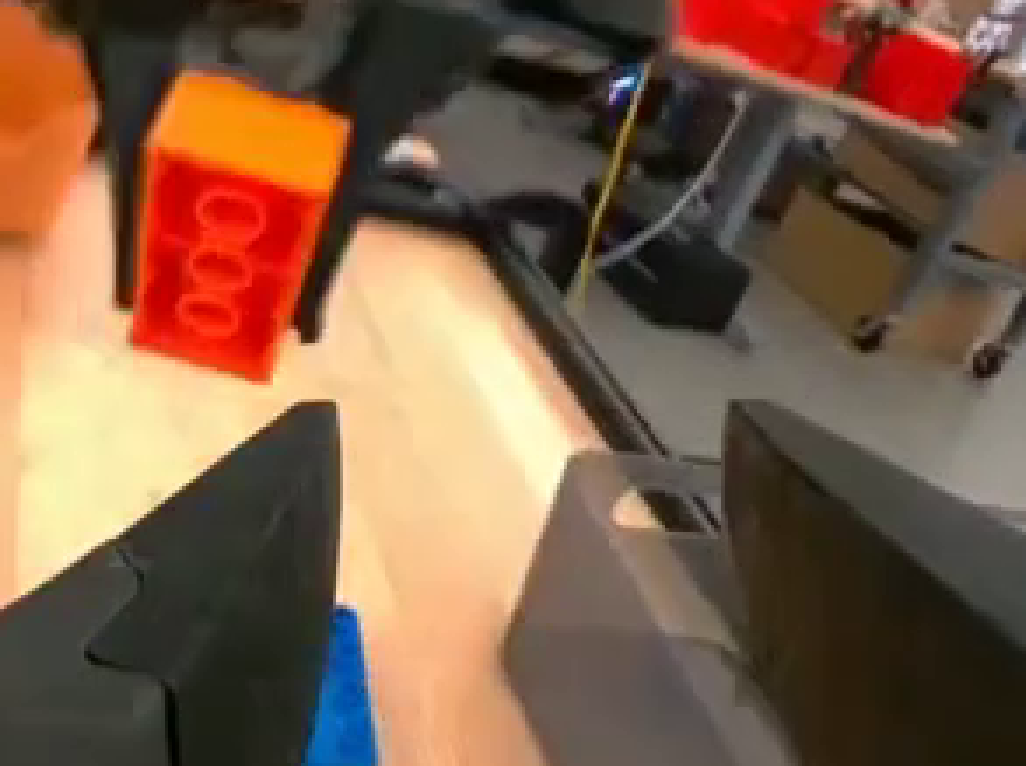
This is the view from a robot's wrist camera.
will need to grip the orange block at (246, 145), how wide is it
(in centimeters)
The span of the orange block at (246, 145) from edge to edge is 3.0 cm.
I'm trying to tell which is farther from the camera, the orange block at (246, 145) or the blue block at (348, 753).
Seen from the camera, of the orange block at (246, 145) and the blue block at (348, 753) the further one is the blue block.
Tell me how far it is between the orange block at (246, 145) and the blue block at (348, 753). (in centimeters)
Between the orange block at (246, 145) and the blue block at (348, 753), the distance is 21.0 cm.
